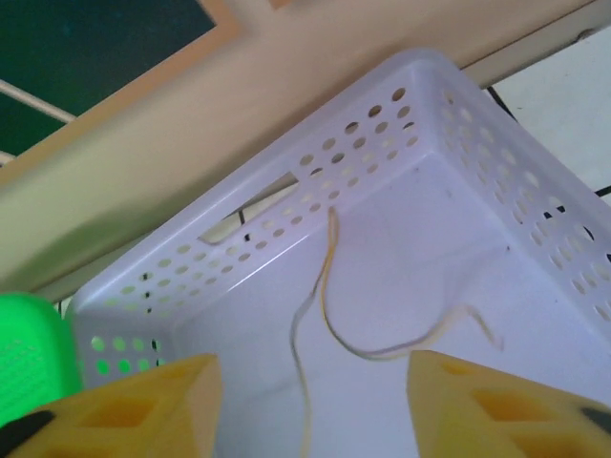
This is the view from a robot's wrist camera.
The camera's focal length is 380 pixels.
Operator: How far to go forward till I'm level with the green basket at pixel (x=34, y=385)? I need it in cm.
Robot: approx. 14.2cm
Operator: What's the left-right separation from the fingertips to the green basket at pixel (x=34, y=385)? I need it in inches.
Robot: left 8.5in
